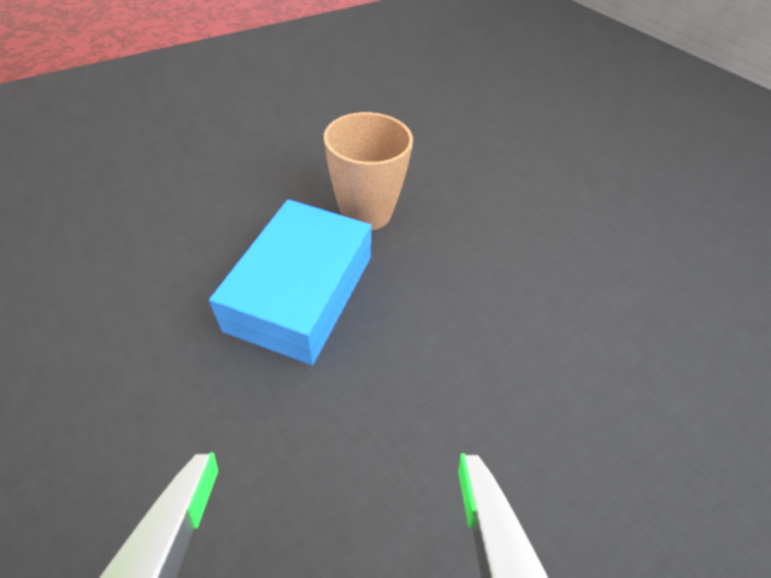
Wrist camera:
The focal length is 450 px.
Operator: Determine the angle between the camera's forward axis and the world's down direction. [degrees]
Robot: 38
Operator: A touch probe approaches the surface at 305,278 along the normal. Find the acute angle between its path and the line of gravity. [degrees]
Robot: 0
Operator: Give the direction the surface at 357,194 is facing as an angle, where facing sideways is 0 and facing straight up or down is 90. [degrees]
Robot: 8
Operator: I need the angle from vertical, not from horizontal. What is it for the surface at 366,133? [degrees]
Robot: 6
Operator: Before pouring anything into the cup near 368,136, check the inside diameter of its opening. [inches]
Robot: 2.2
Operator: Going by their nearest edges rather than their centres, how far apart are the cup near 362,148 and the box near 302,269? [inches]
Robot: 0.7
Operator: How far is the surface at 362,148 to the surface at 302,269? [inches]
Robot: 4.8
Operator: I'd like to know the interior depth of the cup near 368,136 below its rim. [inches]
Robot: 2.6
